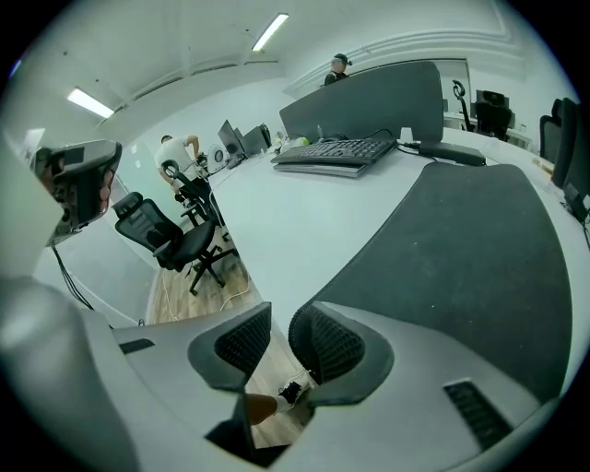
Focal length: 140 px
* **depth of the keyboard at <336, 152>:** 304 mm
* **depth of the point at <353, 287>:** 123 mm
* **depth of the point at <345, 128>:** 477 mm
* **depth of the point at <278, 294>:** 147 mm
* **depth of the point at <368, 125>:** 398 mm
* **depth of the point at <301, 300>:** 133 mm
